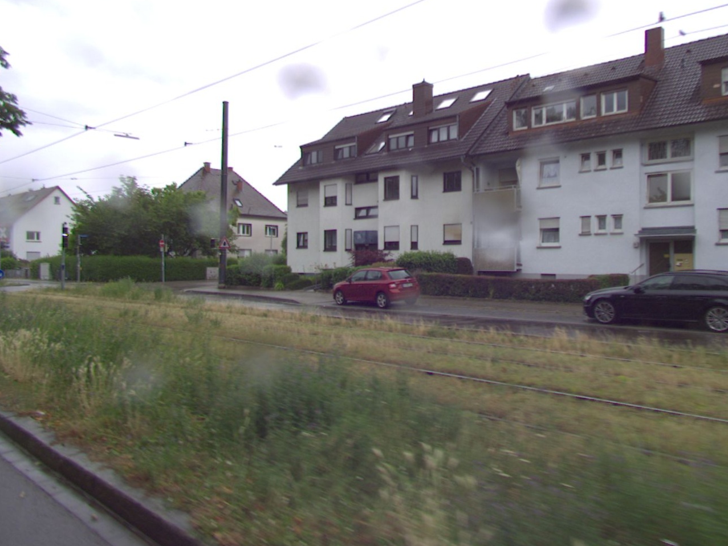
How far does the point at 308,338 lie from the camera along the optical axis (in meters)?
11.7

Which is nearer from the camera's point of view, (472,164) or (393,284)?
(393,284)

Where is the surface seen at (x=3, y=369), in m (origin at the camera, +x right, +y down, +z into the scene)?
(-4.47, 1.15, 7.52)

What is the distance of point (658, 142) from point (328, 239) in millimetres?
20174

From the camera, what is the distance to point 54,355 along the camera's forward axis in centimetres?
776

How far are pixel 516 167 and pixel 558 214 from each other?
312 centimetres

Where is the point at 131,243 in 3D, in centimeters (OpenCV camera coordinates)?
(-1954, -244, 4972)

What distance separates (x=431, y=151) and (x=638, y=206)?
11551 millimetres

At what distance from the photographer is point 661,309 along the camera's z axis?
13869 millimetres

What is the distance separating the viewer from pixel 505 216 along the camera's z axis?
89.3 feet

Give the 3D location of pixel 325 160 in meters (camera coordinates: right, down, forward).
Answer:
(-2.48, -7.20, 37.47)

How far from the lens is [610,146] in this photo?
23.7 meters

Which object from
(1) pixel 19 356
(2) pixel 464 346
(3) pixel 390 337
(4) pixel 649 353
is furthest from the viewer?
(3) pixel 390 337

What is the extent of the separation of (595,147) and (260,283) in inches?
784

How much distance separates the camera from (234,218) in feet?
189

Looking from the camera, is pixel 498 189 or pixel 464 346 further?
pixel 498 189

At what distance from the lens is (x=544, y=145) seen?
2548 cm

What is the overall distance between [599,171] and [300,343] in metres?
18.1

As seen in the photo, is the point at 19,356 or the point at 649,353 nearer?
the point at 19,356

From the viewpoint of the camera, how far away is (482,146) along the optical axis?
28.6 m

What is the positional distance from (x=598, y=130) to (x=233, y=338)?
18.9 m

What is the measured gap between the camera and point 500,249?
2936 cm

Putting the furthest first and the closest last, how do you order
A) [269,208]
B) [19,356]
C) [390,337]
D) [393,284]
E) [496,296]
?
[269,208] → [496,296] → [393,284] → [390,337] → [19,356]
